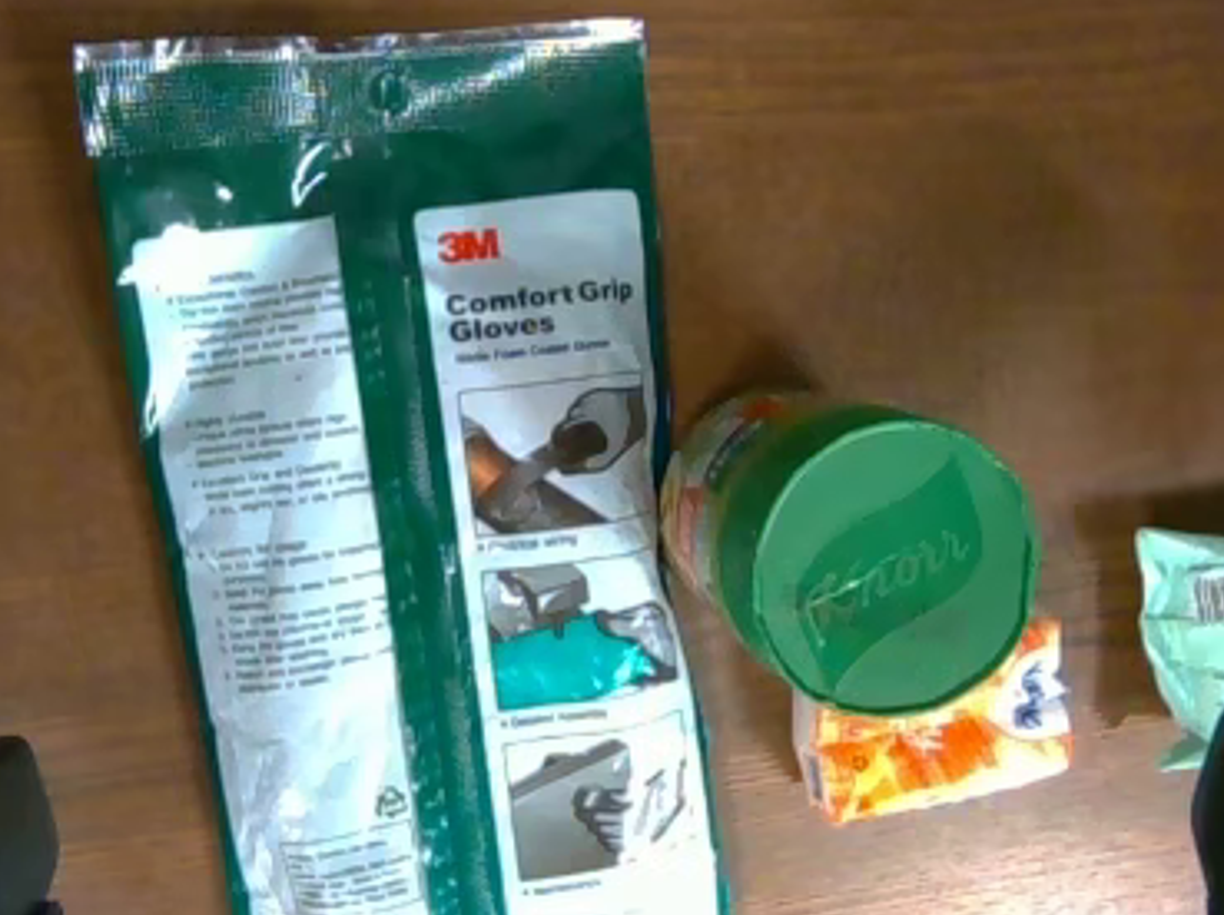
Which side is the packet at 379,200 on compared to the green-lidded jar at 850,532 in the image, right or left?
Left
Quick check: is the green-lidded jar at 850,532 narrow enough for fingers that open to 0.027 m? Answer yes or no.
No
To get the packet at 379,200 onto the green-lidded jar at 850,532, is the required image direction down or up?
Down
